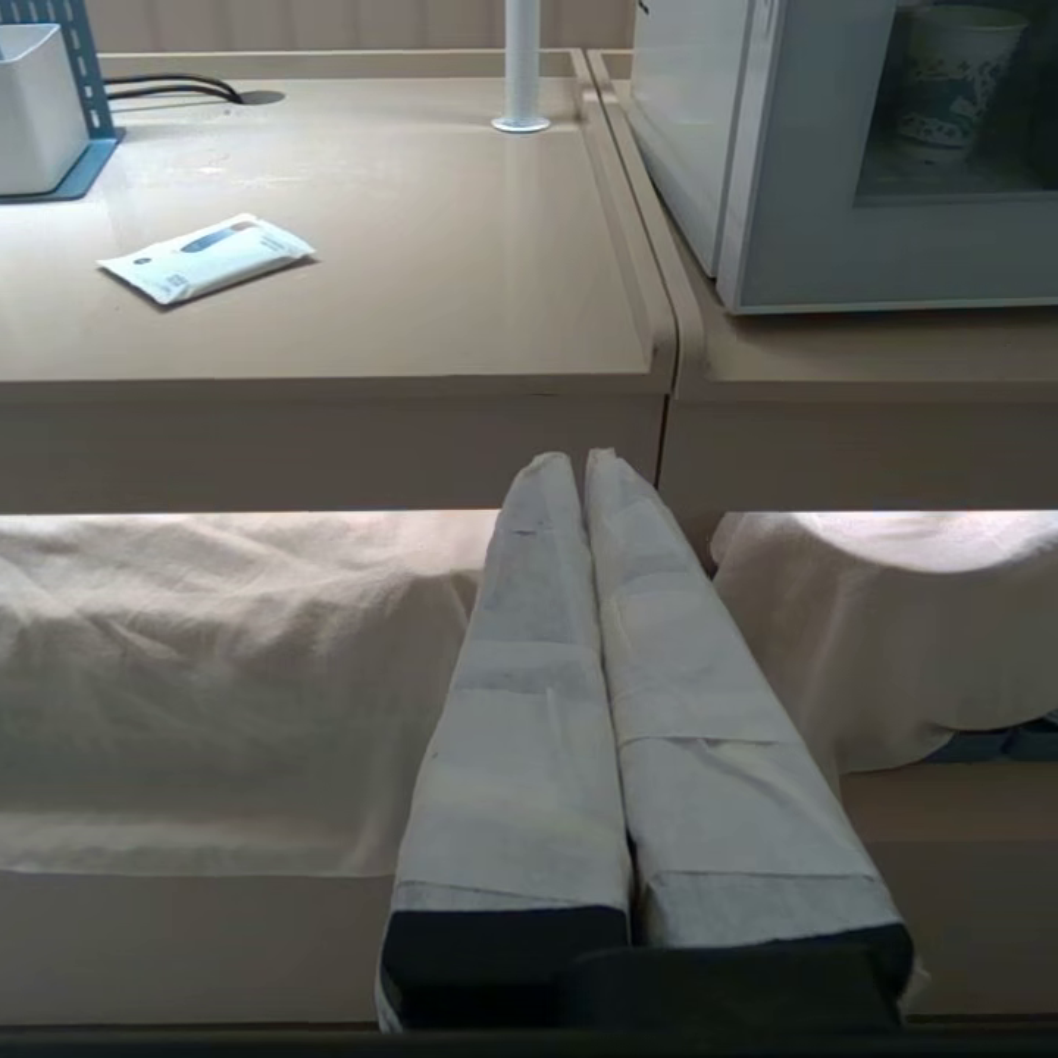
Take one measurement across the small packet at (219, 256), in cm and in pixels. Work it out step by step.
Real size ≈ 12.0 cm
Edges: (132, 285), (290, 233)
Size in pixels = √((290 - 132)² + (285 - 233)²) = 166 px
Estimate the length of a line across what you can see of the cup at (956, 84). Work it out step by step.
Real size ≈ 6.2 cm
Edges: (903, 77), (996, 90)
Size in pixels = √((996 - 903)² + (90 - 77)²) = 94 px
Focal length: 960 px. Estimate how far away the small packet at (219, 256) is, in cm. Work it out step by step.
Depth = focal length · real size / size in pixels = 960 · 12.0 / 166 = 69.4 cm
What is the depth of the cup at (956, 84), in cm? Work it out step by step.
Depth = focal length · real size / size in pixels = 960 · 6.2 / 94 = 63.3 cm
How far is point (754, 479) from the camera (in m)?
0.612
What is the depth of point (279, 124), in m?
0.948
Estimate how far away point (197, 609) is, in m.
0.865
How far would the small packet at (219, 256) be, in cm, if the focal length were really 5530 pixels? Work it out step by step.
Depth = focal length · real size / size in pixels = 5530 · 12.0 / 166 = 399.8 cm
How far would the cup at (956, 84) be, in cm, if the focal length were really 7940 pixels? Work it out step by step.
Depth = focal length · real size / size in pixels = 7940 · 6.2 / 94 = 523.7 cm
